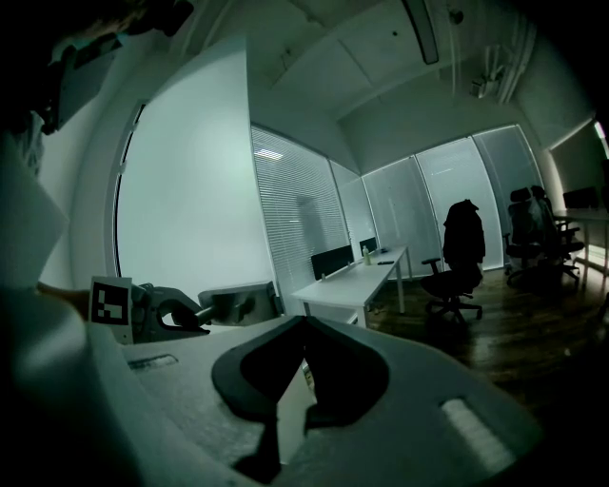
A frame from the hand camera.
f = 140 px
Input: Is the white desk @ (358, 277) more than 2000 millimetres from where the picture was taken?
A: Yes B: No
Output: B: No
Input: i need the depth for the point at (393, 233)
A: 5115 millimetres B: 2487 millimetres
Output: B: 2487 millimetres
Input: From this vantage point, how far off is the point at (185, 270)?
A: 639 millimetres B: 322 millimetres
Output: A: 639 millimetres
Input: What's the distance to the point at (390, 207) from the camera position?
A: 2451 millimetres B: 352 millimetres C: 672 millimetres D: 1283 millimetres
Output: A: 2451 millimetres
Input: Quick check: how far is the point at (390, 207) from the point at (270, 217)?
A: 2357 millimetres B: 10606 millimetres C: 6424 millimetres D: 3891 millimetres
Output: A: 2357 millimetres
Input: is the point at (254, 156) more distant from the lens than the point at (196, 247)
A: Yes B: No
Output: A: Yes
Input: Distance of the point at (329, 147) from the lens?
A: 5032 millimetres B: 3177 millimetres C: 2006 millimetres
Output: C: 2006 millimetres
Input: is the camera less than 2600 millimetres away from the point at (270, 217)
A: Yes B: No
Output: A: Yes
